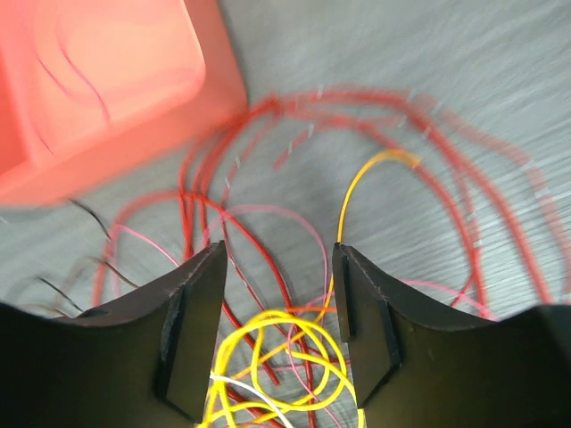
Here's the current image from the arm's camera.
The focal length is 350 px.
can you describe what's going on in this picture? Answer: two black gripper fingers reach in from the bottom over a grey surface scattered with tangled cables or strings. most of the strands are red, with a bunch of yellow ones between the fingers and some pink, black and white ones too. part of a container sits in the upper left, and parts of the view are blurry.
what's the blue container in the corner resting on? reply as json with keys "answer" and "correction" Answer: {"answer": "a grey surface", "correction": "the container is red-orange, not blue"}
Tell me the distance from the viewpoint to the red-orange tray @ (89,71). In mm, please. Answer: 259 millimetres
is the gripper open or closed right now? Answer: it's open
